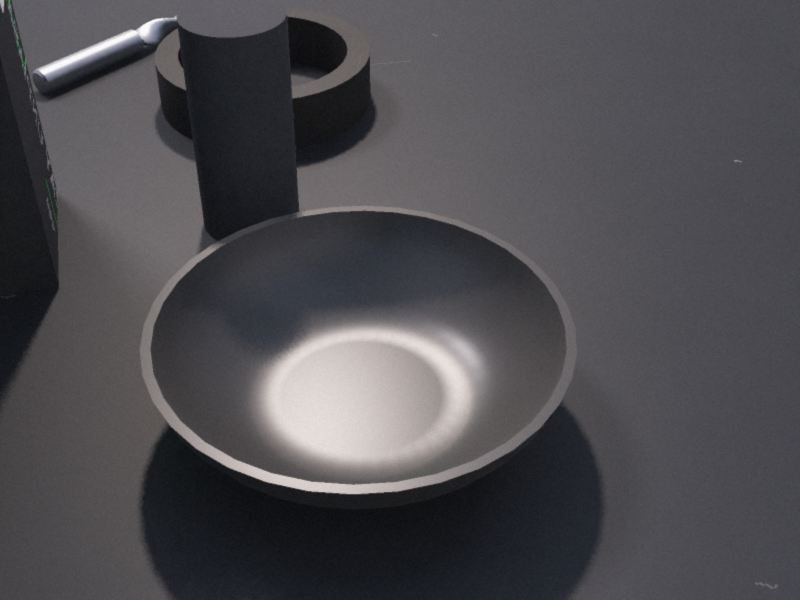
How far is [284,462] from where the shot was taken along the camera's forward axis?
0.294m

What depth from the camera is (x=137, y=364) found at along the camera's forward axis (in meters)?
0.333

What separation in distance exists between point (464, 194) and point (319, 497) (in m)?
0.190

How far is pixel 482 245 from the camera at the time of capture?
336mm

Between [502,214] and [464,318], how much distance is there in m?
0.079

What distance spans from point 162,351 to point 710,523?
0.539 ft

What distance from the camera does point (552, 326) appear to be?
0.309 meters

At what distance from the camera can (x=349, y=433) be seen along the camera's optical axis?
304 millimetres

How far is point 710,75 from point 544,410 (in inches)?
11.31

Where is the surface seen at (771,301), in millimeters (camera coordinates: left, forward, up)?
(-132, 362, -1)

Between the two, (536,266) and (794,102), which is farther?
(794,102)

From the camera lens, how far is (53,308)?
0.354 metres

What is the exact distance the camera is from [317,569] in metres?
0.271

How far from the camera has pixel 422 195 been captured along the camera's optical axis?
1.352 feet

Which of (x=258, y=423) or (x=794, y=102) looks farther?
(x=794, y=102)

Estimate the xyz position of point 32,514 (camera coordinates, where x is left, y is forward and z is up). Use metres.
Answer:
(0.103, 0.284, -0.060)

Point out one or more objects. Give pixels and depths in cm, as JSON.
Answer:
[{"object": "cylinder", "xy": [240, 110], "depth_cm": 34.7}]

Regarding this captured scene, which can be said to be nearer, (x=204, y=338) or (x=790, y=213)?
(x=204, y=338)
